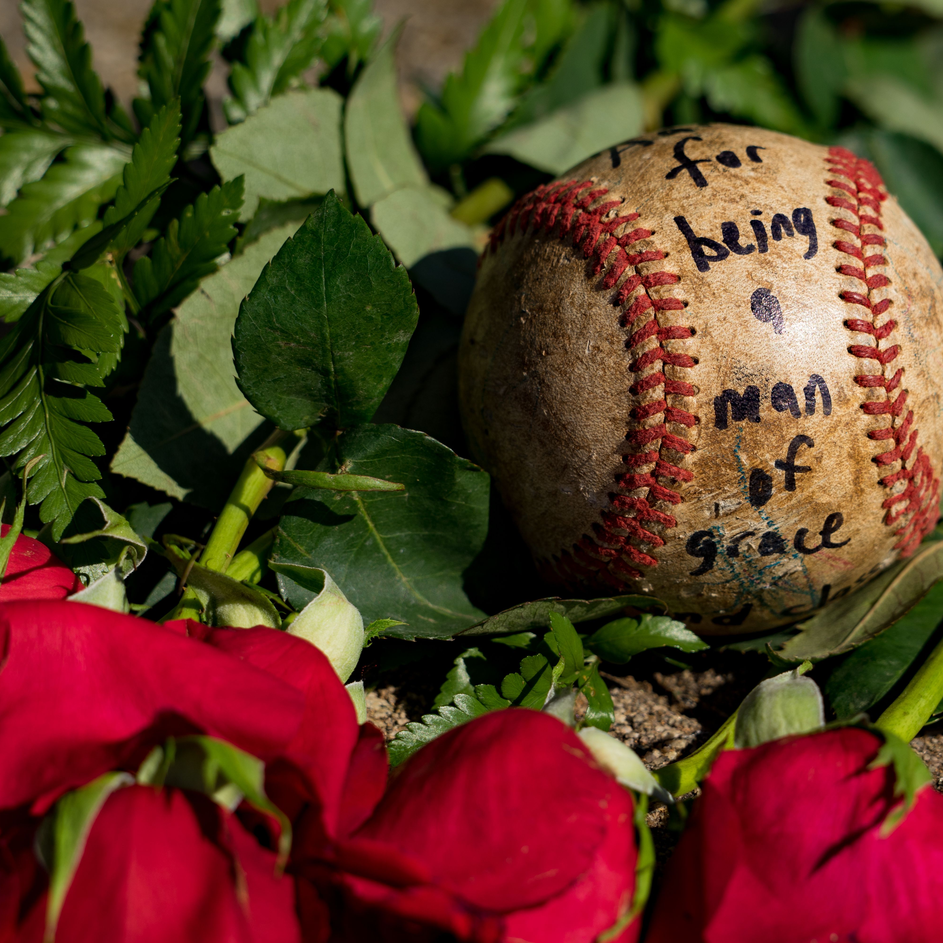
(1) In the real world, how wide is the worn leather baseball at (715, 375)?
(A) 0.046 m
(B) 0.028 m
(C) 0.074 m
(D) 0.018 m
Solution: C
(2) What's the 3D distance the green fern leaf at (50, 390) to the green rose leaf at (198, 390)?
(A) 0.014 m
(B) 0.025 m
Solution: B
